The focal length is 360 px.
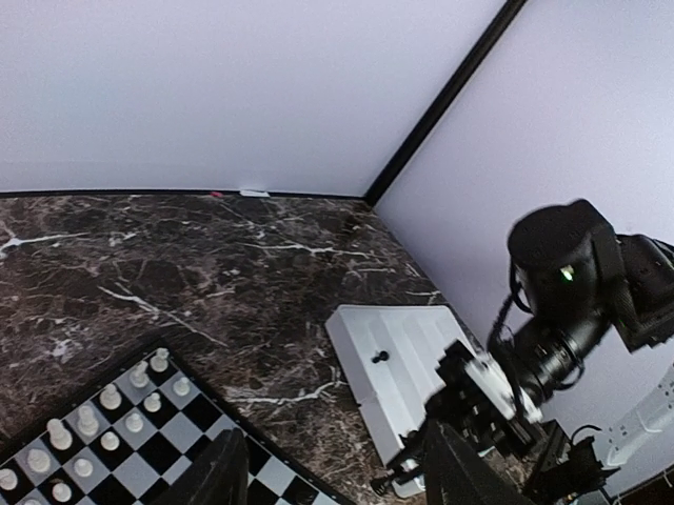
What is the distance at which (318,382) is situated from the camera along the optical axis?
1.444 ft

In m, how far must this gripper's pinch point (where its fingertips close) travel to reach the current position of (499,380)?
0.112

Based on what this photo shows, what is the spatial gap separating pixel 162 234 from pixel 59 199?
0.166 metres

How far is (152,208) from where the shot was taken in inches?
19.63

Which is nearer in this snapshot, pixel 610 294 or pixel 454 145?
pixel 610 294

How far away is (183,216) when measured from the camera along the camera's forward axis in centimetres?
52.5

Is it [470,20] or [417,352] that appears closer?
[417,352]

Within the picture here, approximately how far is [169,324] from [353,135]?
0.544m

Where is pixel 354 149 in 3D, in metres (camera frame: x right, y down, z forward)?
(0.059, -0.232, 0.783)

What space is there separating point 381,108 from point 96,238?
60.0cm

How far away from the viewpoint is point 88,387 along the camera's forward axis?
269 mm

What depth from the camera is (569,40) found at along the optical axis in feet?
1.863

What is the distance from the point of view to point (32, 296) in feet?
0.993

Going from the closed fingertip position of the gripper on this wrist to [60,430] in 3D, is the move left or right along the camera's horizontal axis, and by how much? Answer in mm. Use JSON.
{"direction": "left", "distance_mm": 212}

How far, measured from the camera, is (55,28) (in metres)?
0.280

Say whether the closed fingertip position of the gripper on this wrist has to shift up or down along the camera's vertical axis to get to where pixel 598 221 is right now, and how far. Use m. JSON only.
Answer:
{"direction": "up", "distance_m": 0.075}

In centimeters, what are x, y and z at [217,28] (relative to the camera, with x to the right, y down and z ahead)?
(-15.1, -30.7, 41.2)

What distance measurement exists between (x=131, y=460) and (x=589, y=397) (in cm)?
82.6

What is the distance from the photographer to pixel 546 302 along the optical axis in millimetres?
218

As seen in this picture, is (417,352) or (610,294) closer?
(610,294)

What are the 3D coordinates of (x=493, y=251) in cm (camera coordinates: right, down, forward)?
(37.3, -0.5, 75.8)

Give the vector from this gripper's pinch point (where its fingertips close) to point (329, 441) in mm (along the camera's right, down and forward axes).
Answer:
(-1, 164, 291)

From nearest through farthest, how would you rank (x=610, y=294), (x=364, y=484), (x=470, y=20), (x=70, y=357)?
(x=610, y=294), (x=70, y=357), (x=364, y=484), (x=470, y=20)

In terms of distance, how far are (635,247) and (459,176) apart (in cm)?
62.1

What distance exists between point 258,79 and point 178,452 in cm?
51.5

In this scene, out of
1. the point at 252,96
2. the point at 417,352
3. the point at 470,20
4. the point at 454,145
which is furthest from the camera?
the point at 454,145

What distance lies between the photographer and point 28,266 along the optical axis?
0.321 meters
